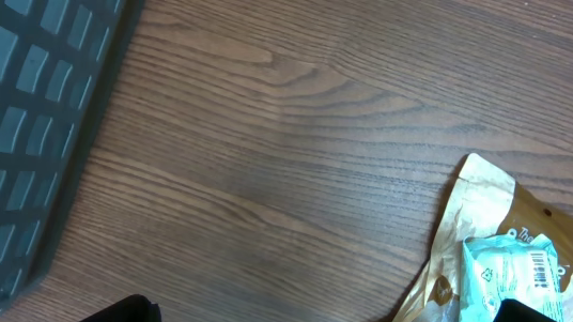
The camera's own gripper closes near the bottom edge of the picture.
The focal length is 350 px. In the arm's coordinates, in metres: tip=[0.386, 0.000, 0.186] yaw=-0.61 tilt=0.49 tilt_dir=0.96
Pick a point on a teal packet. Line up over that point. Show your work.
Teal packet: at (509, 266)
Going straight down, the gripper lands at: (318, 241)
Error right in the picture ≈ 0.132 m
Error up in the picture ≈ -0.011 m
Picture right, in the arm's axes = (cos(yaw), sin(yaw)) = (cos(-0.61), sin(-0.61)) = (0.820, -0.573)
Picture up, in the arm's axes = (-sin(yaw), cos(yaw)) = (0.573, 0.820)
Move = error right * picture right + error up * picture up = 0.132 * (0.820, -0.573) + (-0.011) * (0.573, 0.820) = (0.102, -0.085) m
New position = tip + move = (0.386, 0.000) + (0.102, -0.085) = (0.488, -0.085) m
Length of the move = sqrt(0.102^2 + (-0.085)^2) = 0.133 m
Lined up already (within 0.02 m)? 0.133 >= 0.02, so no
